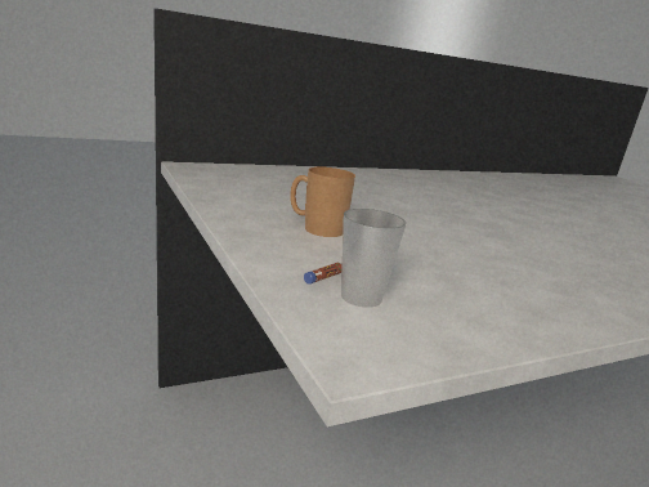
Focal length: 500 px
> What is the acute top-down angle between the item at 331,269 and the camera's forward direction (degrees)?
39°
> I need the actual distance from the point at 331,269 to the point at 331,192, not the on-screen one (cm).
18.5 cm
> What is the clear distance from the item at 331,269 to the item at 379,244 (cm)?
3.4 cm
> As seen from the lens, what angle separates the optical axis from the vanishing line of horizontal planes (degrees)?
20°
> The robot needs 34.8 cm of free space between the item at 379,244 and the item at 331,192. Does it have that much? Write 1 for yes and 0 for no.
0
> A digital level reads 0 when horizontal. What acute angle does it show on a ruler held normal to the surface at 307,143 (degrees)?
0°
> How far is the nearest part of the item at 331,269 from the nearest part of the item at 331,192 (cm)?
13.9 cm
